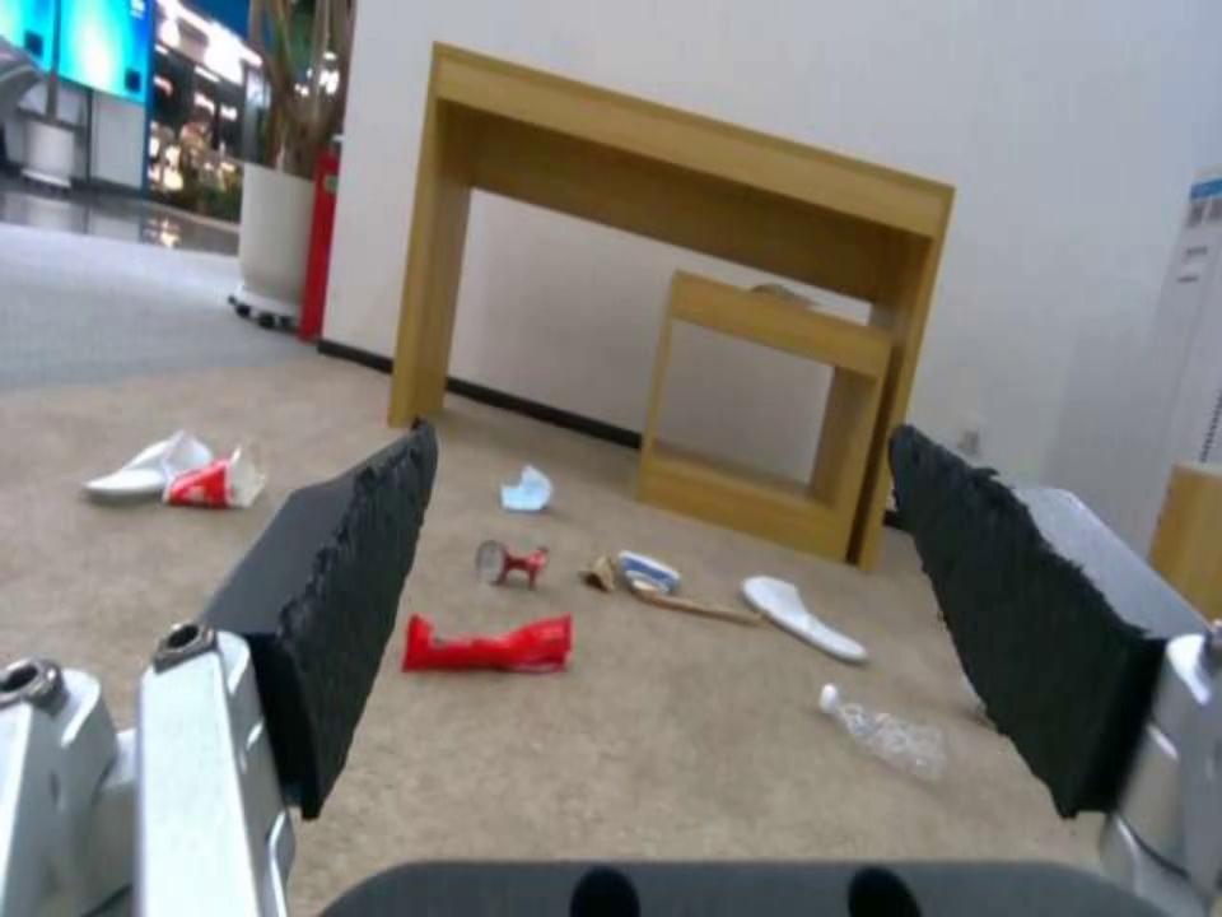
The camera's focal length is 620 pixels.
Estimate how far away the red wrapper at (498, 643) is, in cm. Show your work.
True size ≈ 21.7 cm
Endpoints: (405, 643), (570, 643)
Apparent size = 570 - 405 = 165 px
Distance = focal length · true size / apparent size = 620 · 21.7 / 165 = 81.5 cm
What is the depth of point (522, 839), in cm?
57.3
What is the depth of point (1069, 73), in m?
2.061
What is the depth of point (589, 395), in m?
2.277
